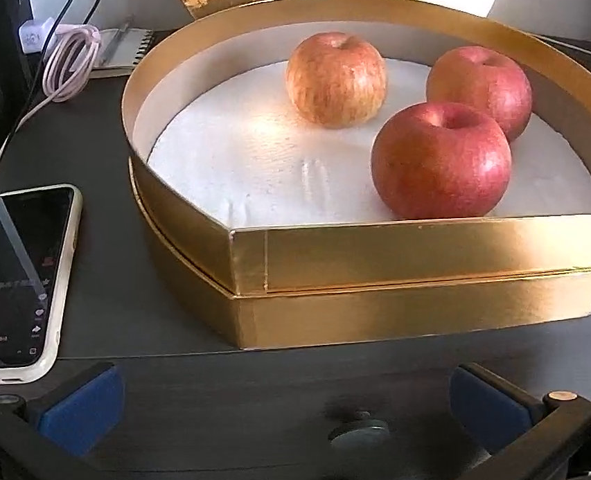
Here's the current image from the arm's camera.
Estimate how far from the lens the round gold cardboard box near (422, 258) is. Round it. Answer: 23 cm from the camera.
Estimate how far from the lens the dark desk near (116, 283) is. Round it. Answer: 30 cm from the camera.
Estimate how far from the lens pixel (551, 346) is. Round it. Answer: 32 cm from the camera.
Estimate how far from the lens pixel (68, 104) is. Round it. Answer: 46 cm from the camera.
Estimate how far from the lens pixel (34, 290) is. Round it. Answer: 28 cm from the camera.
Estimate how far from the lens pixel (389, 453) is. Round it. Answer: 41 cm from the camera.
